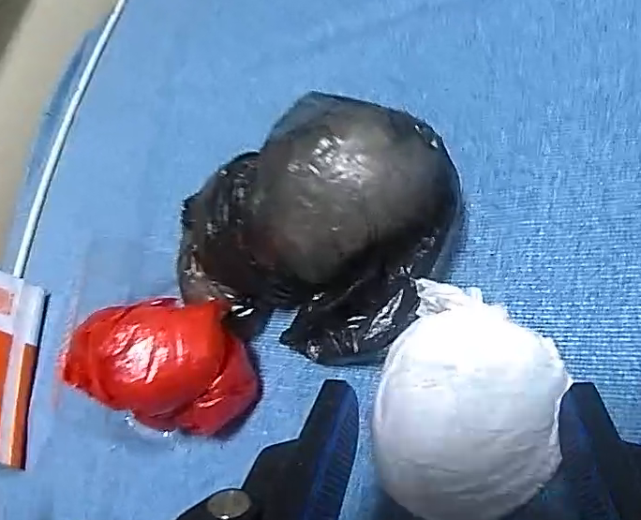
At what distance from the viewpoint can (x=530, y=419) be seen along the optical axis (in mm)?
107

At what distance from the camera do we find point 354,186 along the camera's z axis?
5.77 inches

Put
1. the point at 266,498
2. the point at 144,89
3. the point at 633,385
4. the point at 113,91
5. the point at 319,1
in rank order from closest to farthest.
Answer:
the point at 266,498 → the point at 633,385 → the point at 319,1 → the point at 144,89 → the point at 113,91

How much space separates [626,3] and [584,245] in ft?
0.29

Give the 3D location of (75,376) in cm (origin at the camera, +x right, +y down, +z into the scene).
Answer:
(-9.6, 4.4, 20.4)

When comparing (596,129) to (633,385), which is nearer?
(633,385)

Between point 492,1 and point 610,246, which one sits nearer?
point 610,246

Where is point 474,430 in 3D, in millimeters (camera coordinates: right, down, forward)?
(30, 35, 109)

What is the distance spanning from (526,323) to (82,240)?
1.042 feet

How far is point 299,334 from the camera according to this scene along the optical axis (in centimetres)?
18.8

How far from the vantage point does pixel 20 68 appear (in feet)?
1.79

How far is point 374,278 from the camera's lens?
160 mm

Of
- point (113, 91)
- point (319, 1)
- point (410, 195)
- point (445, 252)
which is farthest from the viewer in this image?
point (113, 91)

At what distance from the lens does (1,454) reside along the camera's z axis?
325 mm

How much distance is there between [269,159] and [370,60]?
0.10m

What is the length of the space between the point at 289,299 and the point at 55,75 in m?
0.54

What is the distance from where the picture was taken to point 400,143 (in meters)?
0.15

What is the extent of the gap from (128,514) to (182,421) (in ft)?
0.28

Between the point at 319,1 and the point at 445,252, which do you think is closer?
the point at 445,252

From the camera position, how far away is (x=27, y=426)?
0.35m

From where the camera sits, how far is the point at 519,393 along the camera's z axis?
107mm

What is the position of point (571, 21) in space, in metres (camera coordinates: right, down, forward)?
(0.083, -0.083, 0.171)

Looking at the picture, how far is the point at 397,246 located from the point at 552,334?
48 mm
